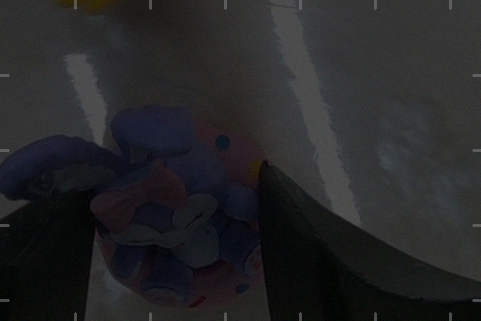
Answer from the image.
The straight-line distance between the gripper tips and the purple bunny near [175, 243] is 0.9 in.
